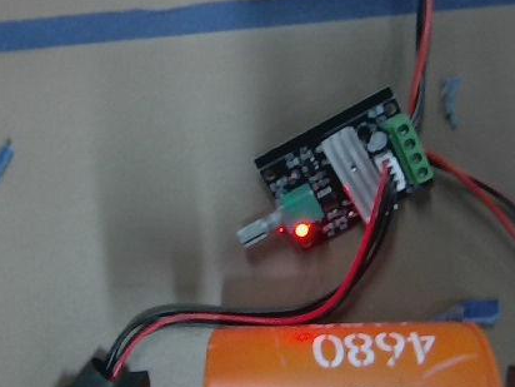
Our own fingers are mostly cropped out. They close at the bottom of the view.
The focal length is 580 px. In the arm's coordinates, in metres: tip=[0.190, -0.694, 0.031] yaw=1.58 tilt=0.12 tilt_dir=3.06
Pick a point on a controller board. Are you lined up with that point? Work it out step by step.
Controller board: at (344, 178)
Going straight down, the gripper lands at: (323, 382)
Error right in the image: about 0.011 m
Error up in the image: about 0.056 m
Image right, in the arm's axes = (cos(yaw), sin(yaw)) = (cos(1.58), sin(1.58)) = (-0.009, 1.000)
Image up, in the arm's axes = (-sin(yaw), cos(yaw)) = (-1.000, -0.009)
Move = error right * image right + error up * image up = 0.011 * (-0.009, 1.000) + 0.056 * (-1.000, -0.009) = (-0.056, 0.010) m
Target = tip + move = (0.190, -0.694) + (-0.056, 0.010) = (0.134, -0.684) m
Length of the move = sqrt((-0.056)^2 + 0.010^2) = 0.057 m
Lined up (within 0.02 m)? 0.057 >= 0.02, so no
